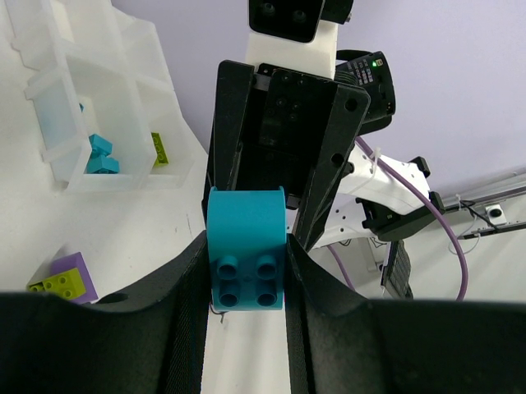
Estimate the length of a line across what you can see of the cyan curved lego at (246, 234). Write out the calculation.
Actual size ~ 5.0 cm
Edge pixels: (246, 190), (246, 310)
Apparent size = 310 - 190 = 120 px
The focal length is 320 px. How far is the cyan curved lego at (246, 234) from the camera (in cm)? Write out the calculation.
Depth = focal length * actual size / apparent size = 320 * 5.0 / 120 = 13.3 cm
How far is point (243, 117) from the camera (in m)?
0.186
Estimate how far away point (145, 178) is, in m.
0.513
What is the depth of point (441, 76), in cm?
66.5
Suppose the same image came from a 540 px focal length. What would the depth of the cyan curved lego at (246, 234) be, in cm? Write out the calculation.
Depth = focal length * actual size / apparent size = 540 * 5.0 / 120 = 22.5 cm
